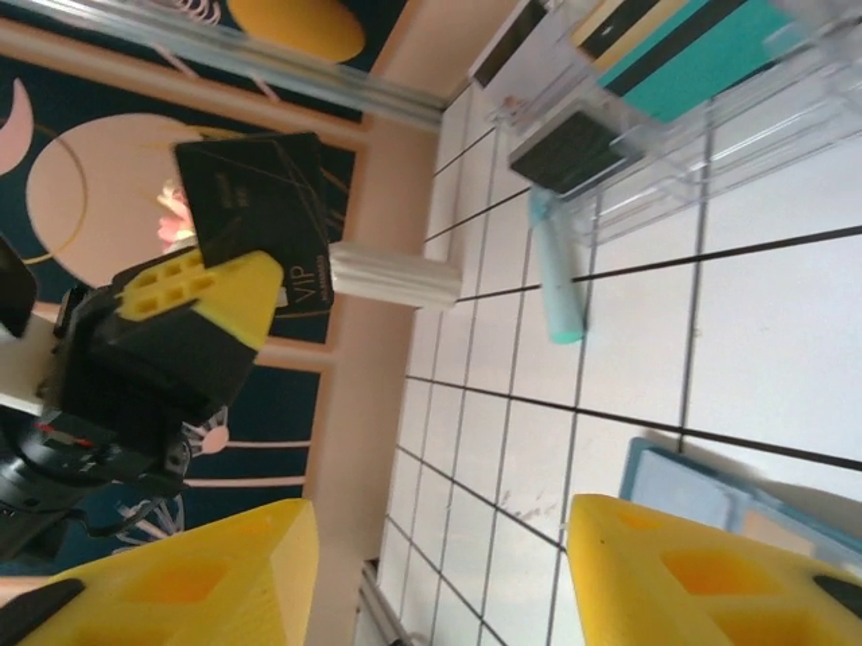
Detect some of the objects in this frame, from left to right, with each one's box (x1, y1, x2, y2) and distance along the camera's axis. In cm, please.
- black card: [175, 133, 334, 316], 21.4 cm
- clear acrylic organizer: [493, 0, 862, 245], 25.8 cm
- turquoise marker: [528, 187, 585, 345], 39.0 cm

